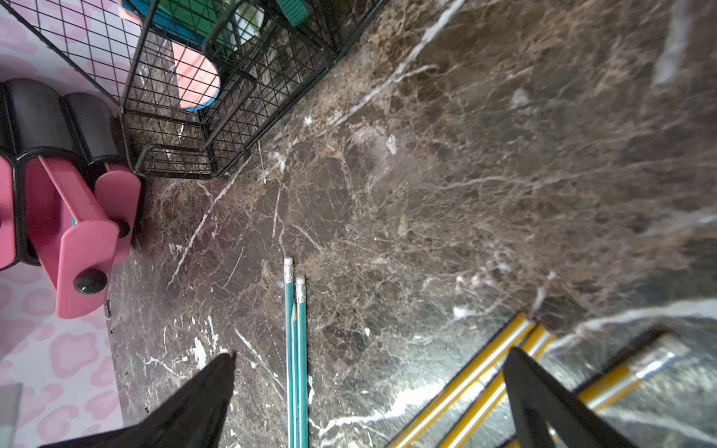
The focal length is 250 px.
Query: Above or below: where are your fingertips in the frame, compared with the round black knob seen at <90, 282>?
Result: below
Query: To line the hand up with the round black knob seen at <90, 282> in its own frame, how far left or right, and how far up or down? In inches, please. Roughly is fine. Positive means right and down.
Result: [-13, 5]
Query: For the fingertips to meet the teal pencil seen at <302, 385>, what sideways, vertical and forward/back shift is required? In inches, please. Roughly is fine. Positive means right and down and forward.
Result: [-2, 5, 3]
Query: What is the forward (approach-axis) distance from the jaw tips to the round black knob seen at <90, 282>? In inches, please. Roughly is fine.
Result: 7
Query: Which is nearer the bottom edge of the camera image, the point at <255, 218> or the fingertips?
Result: the fingertips
